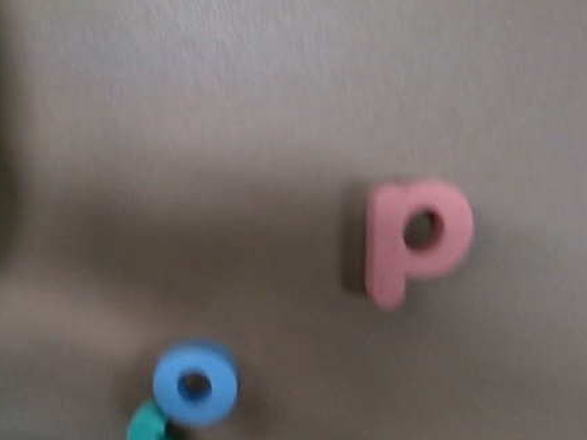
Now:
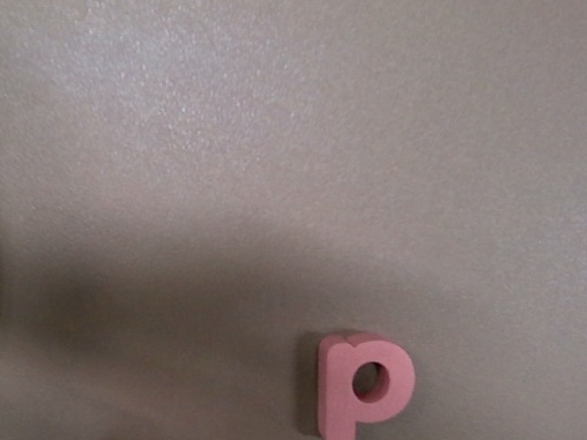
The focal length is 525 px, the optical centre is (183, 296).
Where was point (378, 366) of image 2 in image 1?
[432, 212]
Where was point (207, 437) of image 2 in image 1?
[246, 297]
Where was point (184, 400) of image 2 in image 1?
[222, 256]
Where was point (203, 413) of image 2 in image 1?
[242, 271]
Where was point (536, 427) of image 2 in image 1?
out of view
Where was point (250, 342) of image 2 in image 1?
[291, 191]
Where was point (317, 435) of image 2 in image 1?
[364, 291]
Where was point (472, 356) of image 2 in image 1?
[543, 203]
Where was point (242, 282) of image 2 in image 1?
[281, 124]
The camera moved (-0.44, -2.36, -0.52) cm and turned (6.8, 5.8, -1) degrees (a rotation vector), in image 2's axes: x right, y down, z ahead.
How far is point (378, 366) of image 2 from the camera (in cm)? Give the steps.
Same point in image 1: (432, 212)
Lens distortion: small
With the camera's turn undone = (432, 212) rotated by (-6.8, -5.8, 1) degrees = (368, 281)
Disparity in y = 281 − 366 = -85 px
Pixels from centre = 281 − 296 = -15 px
Depth = (focal length × move down − pixels from centre × move ahead) ÷ disparity = (525 × (-2.36) − (-15) × (-0.52)) ÷ (-85) = (-1239 − 7.8) ÷ (-85) = -1246.8 ÷ (-85) = 14.7 cm
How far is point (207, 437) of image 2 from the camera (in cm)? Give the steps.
Same point in image 1: (246, 297)
Lens distortion: small
With the camera's turn undone = (246, 297) rotated by (-6.8, -5.8, 1) degrees = (192, 360)
Disparity in y = 360 − 437 = -77 px
Pixels from centre = 360 − 296 = 64 px
Depth = (focal length × move down − pixels from centre × move ahead) ÷ disparity = (525 × (-2.36) − 64 × (-0.52)) ÷ (-77) = (-1239 − (-33.28)) ÷ (-77) = -1205.72 ÷ (-77) = 15.7 cm
